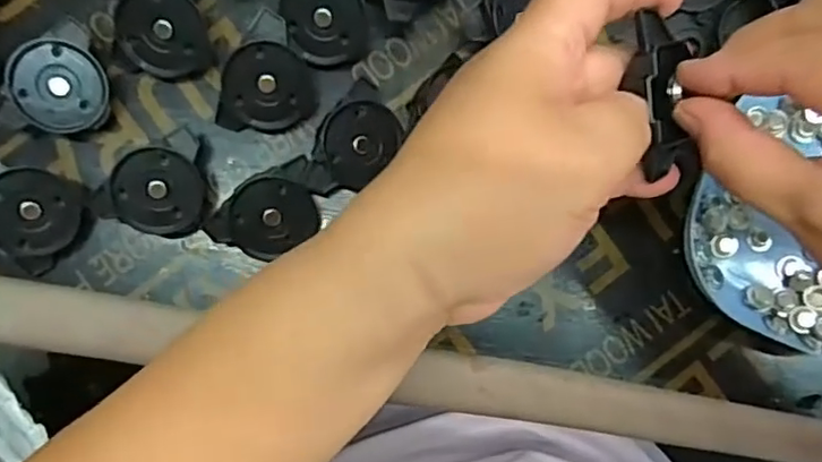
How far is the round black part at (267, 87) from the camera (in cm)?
32.7
